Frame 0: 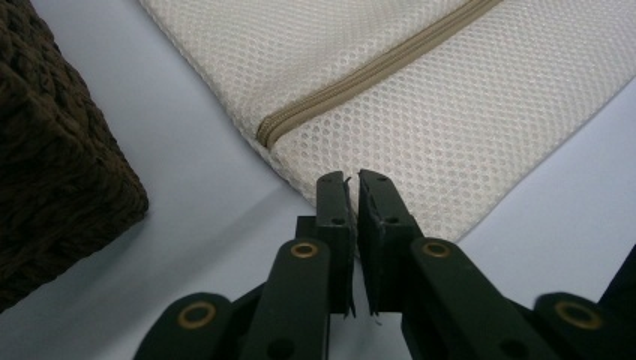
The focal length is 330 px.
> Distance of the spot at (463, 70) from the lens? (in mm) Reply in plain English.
Estimated at 149 mm.
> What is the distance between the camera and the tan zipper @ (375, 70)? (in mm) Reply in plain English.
Estimated at 141 mm.
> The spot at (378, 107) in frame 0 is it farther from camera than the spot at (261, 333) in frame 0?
yes
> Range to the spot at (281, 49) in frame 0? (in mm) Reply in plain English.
Approximately 144 mm.
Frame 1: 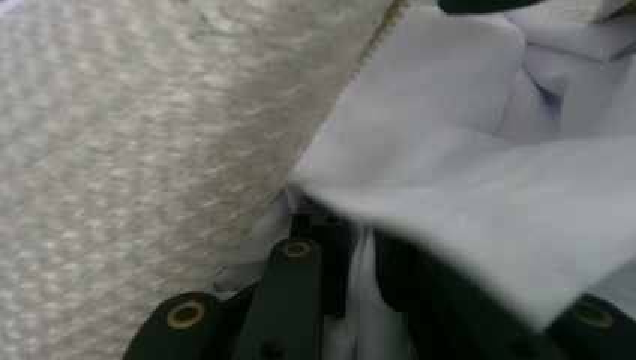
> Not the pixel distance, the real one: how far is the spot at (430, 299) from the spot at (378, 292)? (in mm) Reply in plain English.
The distance is about 18 mm.
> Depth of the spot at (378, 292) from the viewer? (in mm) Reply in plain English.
Approximately 80 mm.
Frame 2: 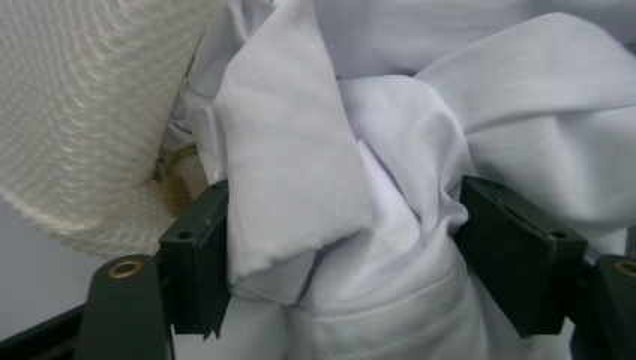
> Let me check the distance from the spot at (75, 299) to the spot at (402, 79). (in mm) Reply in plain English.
Approximately 159 mm.
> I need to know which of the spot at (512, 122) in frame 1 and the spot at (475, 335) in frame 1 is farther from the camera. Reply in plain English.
The farther one is the spot at (512, 122) in frame 1.
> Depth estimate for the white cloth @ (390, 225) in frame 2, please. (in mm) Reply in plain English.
Maybe 83 mm.
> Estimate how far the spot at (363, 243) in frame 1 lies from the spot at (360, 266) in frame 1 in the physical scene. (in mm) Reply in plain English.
Approximately 6 mm.
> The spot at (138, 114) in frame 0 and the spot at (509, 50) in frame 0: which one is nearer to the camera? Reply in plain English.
It's the spot at (138, 114) in frame 0.
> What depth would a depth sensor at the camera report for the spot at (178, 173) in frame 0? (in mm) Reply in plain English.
Somewhere near 120 mm.
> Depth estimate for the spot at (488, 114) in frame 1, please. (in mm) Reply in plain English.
About 137 mm.
